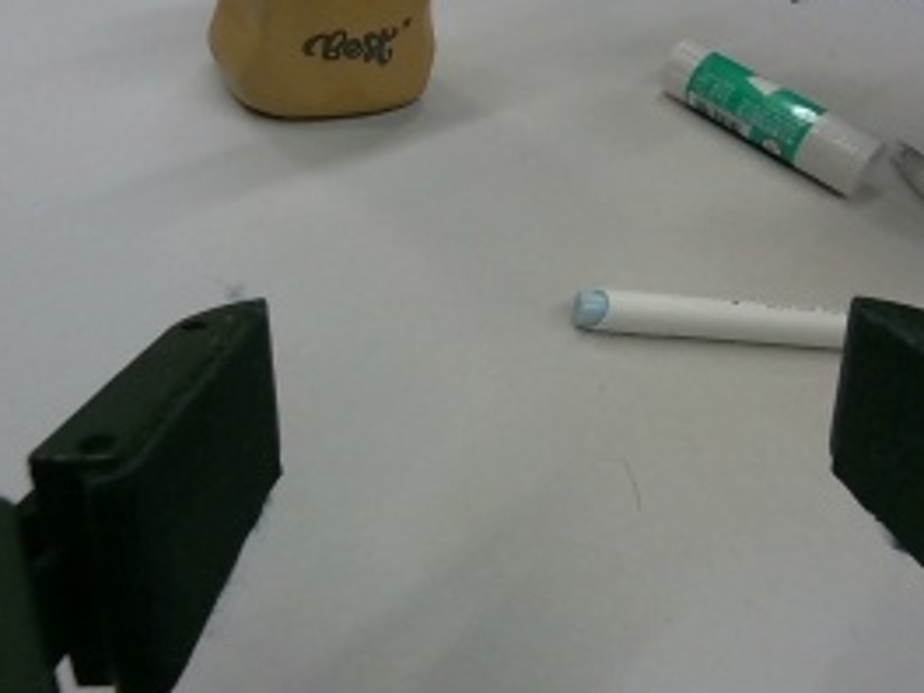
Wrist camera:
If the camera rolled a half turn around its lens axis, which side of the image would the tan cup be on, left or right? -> right
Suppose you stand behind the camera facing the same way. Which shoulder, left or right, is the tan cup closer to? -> left
